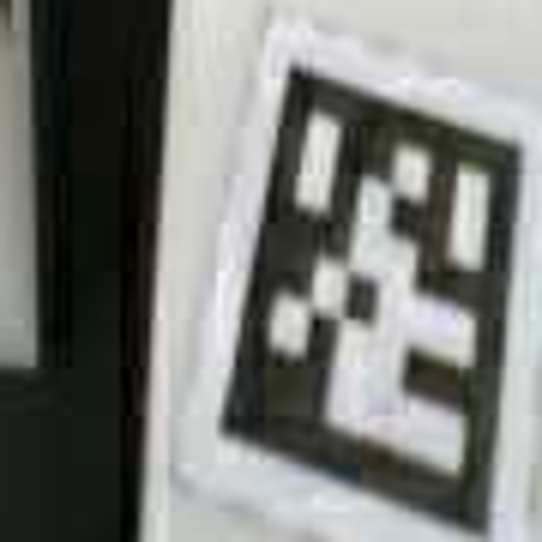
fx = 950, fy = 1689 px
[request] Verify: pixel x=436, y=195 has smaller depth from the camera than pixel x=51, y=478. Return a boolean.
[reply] true
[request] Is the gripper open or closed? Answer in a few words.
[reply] No gripper is clearly visible.
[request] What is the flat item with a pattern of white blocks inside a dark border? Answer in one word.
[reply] Marker
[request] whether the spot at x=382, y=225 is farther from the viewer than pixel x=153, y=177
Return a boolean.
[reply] false
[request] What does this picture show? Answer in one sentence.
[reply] A blurry close-up shows a tilted black-and-white square-patterned marker on a pale surface, with a dark area to the left.
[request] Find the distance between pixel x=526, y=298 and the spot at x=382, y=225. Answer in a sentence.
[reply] The real-world distance between pixel x=526, y=298 and the spot at x=382, y=225 is approximately 0.012 m.
